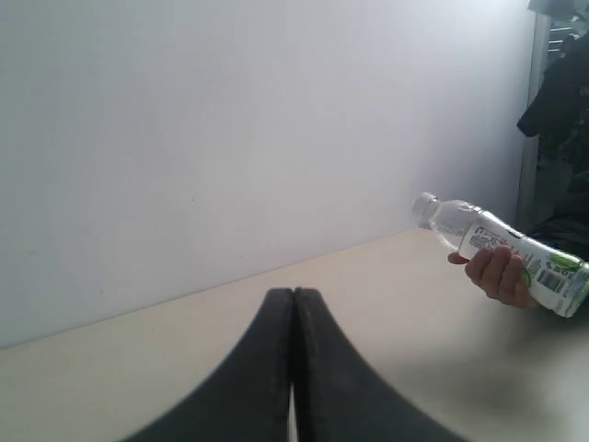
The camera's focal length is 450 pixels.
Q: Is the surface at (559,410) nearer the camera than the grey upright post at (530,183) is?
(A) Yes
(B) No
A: (A) Yes
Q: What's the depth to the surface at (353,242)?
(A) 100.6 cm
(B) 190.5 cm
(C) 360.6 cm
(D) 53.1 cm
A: (A) 100.6 cm
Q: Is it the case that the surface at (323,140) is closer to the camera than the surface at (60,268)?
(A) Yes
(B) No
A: (B) No
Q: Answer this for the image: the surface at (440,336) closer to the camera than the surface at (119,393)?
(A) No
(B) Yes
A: (A) No
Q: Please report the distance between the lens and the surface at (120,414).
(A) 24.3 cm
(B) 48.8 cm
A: (B) 48.8 cm
